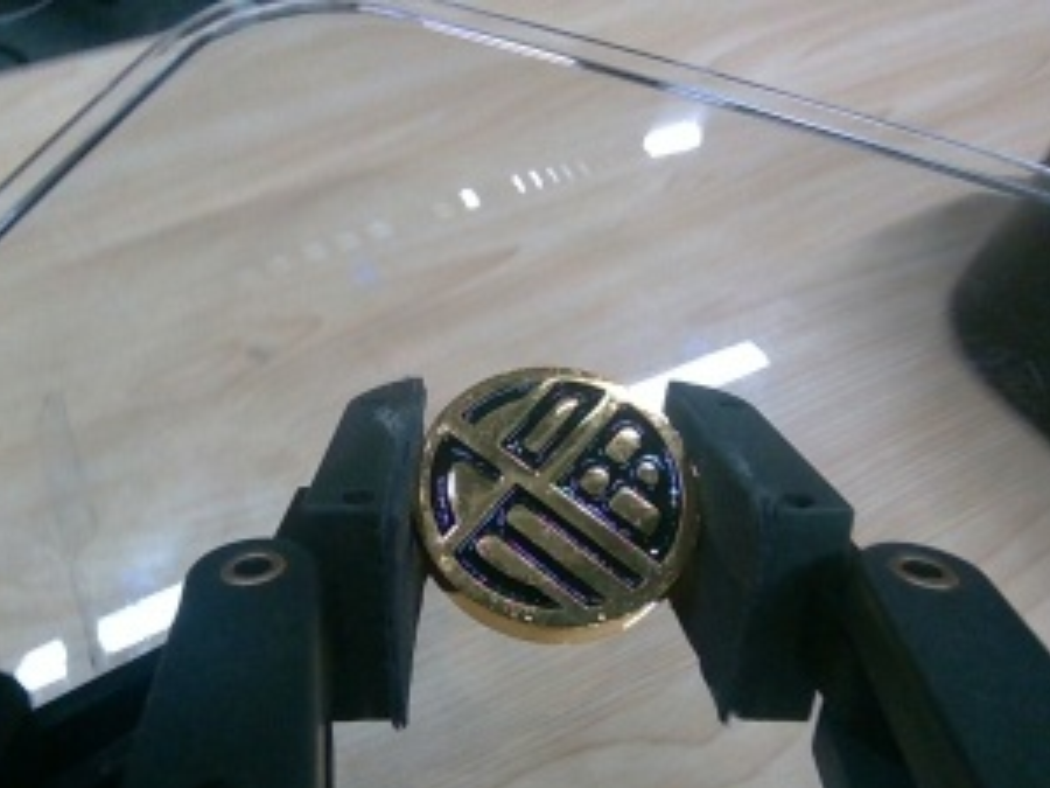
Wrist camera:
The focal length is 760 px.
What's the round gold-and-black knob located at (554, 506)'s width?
Approximately 3.2 cm.

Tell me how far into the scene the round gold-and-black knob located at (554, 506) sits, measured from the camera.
8.7 cm or so.

